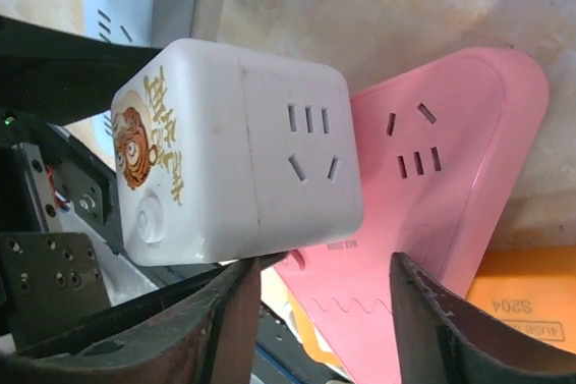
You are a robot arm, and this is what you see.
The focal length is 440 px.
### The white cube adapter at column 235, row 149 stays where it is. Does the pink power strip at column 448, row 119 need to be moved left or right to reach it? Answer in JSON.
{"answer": "left"}

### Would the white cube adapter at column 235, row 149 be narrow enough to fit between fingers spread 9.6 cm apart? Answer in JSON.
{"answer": true}

